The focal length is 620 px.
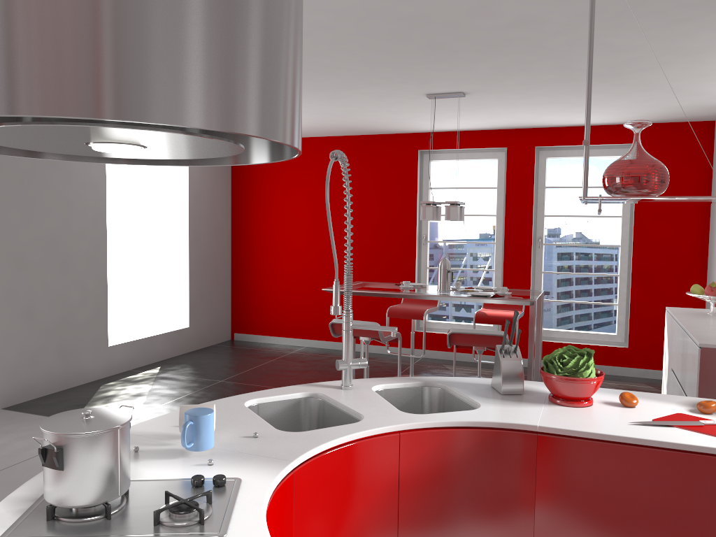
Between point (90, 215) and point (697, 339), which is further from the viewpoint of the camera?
point (90, 215)

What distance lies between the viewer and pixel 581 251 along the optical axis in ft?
21.9

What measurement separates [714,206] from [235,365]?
507 centimetres

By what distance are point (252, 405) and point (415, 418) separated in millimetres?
614

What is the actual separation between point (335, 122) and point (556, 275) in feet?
9.55

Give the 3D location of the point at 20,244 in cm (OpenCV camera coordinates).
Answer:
(-279, -20, 513)

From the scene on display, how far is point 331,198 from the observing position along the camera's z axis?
24.8 feet

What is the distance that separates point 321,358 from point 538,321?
278 cm

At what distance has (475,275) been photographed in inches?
280

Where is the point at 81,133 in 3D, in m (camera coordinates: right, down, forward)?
(-0.42, -0.20, 0.94)

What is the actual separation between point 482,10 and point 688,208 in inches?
163

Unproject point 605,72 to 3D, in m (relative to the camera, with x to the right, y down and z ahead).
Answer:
(1.70, -1.35, 4.26)

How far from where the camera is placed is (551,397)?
7.55 feet

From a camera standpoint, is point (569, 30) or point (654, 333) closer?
point (569, 30)

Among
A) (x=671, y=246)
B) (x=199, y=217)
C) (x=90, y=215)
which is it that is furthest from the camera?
(x=199, y=217)

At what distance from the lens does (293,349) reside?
24.8 feet

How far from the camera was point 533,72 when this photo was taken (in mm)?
4289

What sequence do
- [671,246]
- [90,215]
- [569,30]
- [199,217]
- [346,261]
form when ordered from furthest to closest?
[199,217] → [671,246] → [90,215] → [569,30] → [346,261]

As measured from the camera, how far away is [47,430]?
1.31 metres

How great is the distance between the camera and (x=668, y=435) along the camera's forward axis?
195 centimetres

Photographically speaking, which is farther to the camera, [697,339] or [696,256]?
[696,256]

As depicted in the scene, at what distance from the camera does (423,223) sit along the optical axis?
727cm

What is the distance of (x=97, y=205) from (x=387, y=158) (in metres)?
3.21
